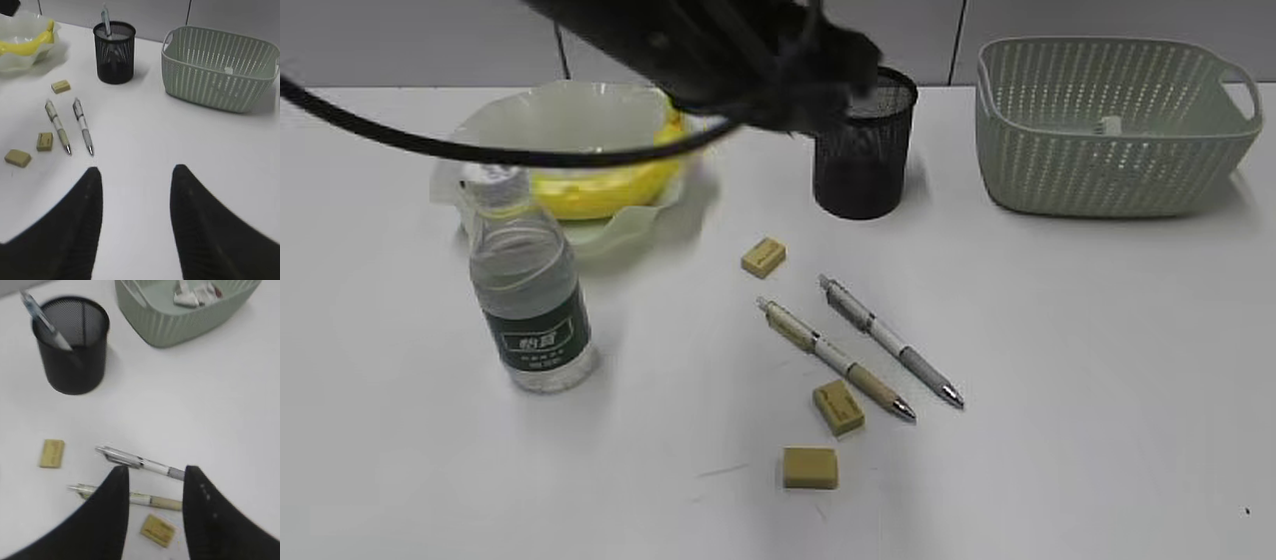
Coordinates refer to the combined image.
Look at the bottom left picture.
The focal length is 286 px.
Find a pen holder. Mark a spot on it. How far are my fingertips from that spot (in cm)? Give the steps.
Where the fingertips would meet: pixel (156, 494), depth: about 12.0 cm
Pen holder: pixel (74, 350), depth: about 29.5 cm
Ahead = object depth - fingertip depth = 29.5 - 12.0 = 17.5 cm
Right of the fingertips: about -8.0 cm
Down from the fingertips: about -9.6 cm
Total distance = sqrt(ahead^2 + right^2 + down^2) = sqrt(17.5^2 + (-8.0)^2 + (-9.6)^2) = 21.5 cm
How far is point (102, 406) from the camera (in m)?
0.38
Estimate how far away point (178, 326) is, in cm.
38.5
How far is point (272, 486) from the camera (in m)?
0.37
